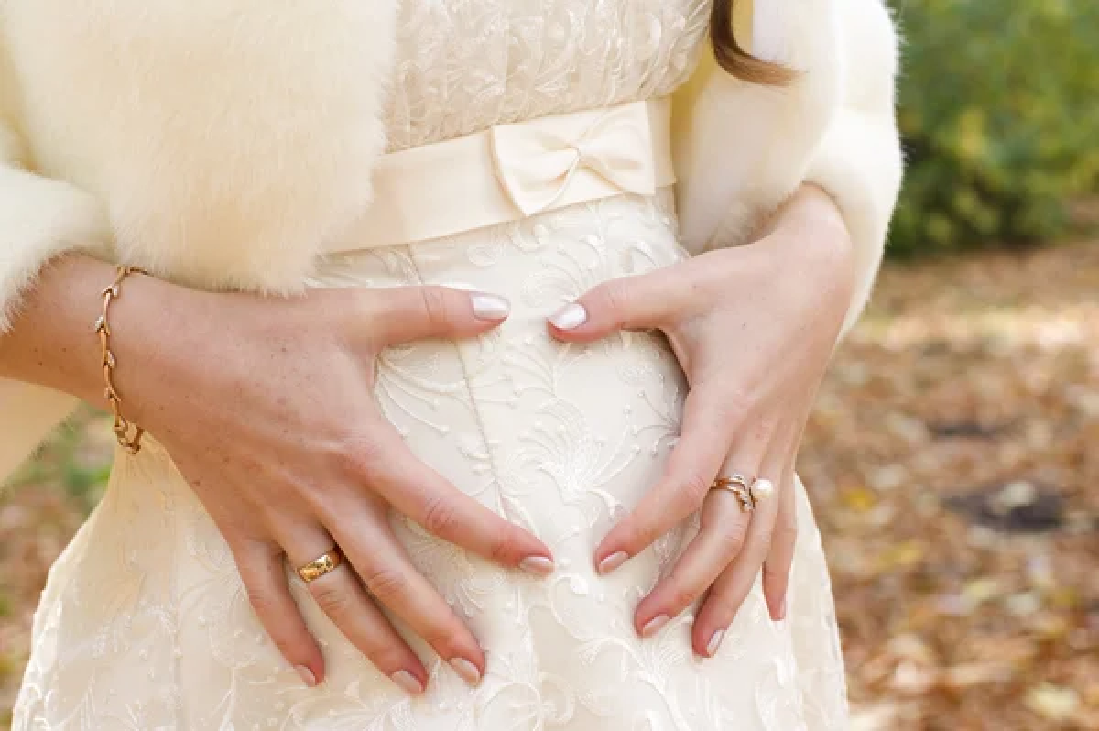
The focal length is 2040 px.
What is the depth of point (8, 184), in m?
0.703
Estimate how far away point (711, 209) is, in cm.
83.4
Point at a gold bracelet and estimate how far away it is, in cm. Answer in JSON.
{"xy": [110, 365], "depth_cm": 69.3}
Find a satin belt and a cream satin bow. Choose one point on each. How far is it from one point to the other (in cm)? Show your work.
Satin belt: at (513, 174), depth ≈ 74.2 cm
Cream satin bow: at (572, 154), depth ≈ 76.0 cm
Gap in the image plane ≈ 2.3 cm
Depth gap = 76.0 − 74.2 = 1.8 cm
Straight-line distance = √(gap in the image plane² + depth gap²) = √(2.3² + 1.8²) = 2.9 cm
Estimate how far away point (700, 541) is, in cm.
73.2
